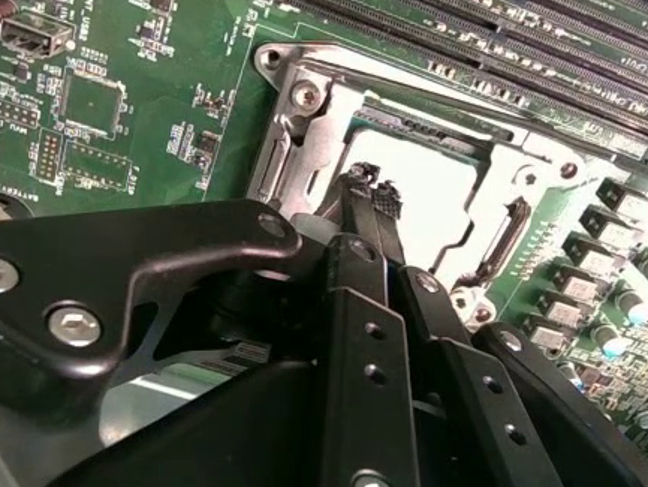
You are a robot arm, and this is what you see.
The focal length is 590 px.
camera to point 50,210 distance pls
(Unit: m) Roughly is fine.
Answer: 0.19 m.
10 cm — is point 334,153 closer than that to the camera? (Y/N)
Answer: N.
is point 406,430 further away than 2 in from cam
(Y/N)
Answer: Y.
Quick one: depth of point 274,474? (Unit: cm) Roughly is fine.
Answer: 7 cm.
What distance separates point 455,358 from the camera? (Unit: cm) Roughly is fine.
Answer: 10 cm.
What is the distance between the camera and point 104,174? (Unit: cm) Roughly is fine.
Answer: 18 cm.
